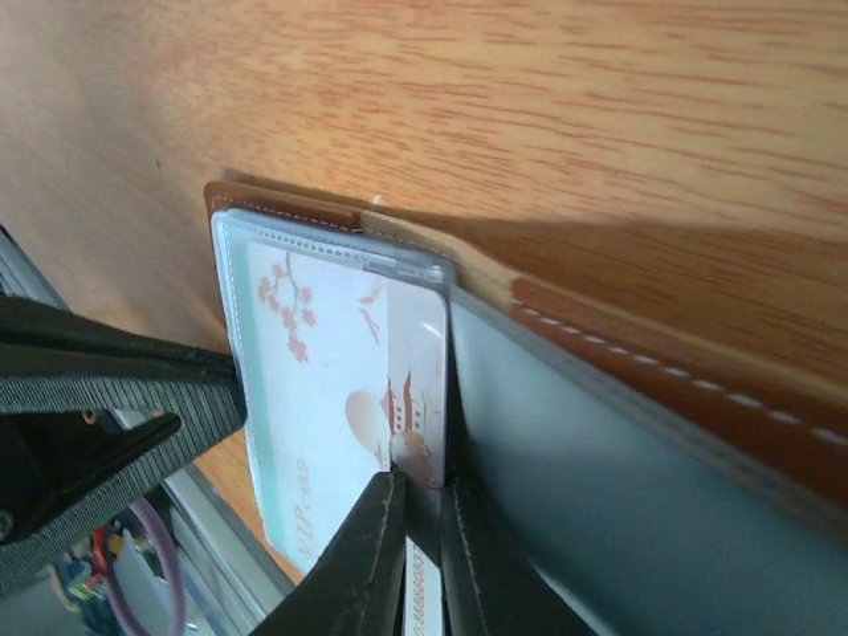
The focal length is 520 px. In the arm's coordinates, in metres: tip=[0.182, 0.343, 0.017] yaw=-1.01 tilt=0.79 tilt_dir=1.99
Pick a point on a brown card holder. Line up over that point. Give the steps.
Brown card holder: at (778, 414)
Going straight down, the gripper lands at: (423, 498)
Error right in the picture ≈ 0.048 m
Error up in the picture ≈ 0.035 m
Picture right, in the arm's axes = (cos(yaw), sin(yaw)) = (cos(-1.01), sin(-1.01)) = (0.532, -0.847)
Picture up, in the arm's axes = (-sin(yaw), cos(yaw)) = (0.847, 0.532)
Move = error right * picture right + error up * picture up = 0.048 * (0.532, -0.847) + 0.035 * (0.847, 0.532) = (0.055, -0.022) m
Target = tip + move = (0.182, 0.343) + (0.055, -0.022) = (0.237, 0.321) m
Length of the move = sqrt(0.055^2 + (-0.022)^2) = 0.059 m
Lined up already (within 0.02 m)? 0.059 >= 0.02, so no
